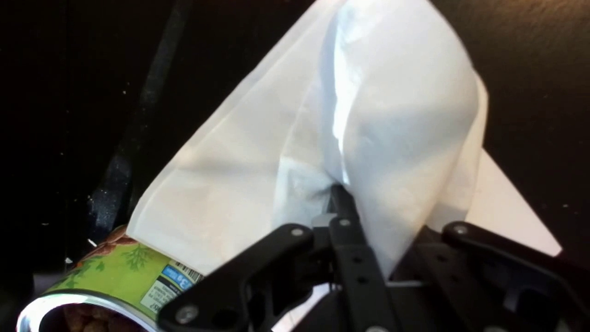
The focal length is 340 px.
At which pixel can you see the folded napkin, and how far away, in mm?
[401, 105], 136 mm

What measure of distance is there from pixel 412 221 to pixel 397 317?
57 mm

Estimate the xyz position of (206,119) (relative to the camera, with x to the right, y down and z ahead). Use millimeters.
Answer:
(-48, -26, 177)

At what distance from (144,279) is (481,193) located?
0.172 meters

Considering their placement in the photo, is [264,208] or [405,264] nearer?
[405,264]

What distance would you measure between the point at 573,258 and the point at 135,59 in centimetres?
24.6

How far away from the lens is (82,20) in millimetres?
167

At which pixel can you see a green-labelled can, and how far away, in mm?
[120, 272], 166 mm

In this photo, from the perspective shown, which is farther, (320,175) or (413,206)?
(320,175)

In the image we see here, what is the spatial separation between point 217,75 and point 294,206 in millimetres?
76

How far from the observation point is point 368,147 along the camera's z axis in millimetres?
139

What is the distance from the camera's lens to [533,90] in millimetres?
147

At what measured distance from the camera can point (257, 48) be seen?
0.159 metres

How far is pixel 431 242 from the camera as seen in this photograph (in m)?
0.107

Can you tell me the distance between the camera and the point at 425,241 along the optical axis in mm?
114

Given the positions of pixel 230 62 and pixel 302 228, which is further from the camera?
pixel 230 62

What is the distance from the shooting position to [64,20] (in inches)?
6.63

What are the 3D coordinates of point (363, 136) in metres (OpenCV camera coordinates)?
(0.027, -0.013, 0.140)

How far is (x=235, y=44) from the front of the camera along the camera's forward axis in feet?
0.525
